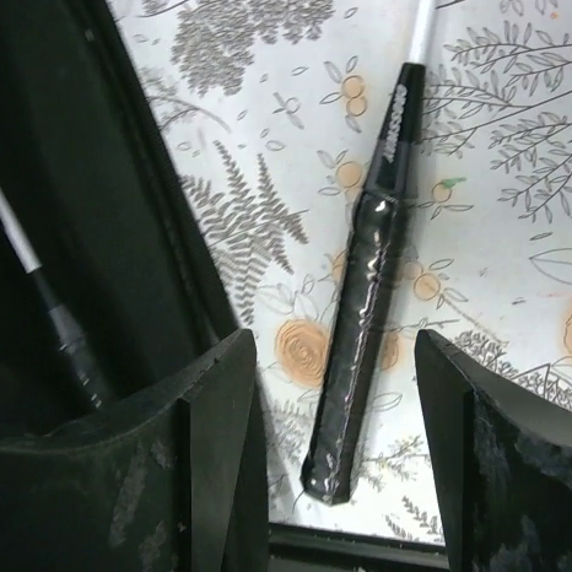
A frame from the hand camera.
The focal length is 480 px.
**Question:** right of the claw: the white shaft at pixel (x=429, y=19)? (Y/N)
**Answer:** Y

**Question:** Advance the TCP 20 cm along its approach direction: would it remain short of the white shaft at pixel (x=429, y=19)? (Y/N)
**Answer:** N

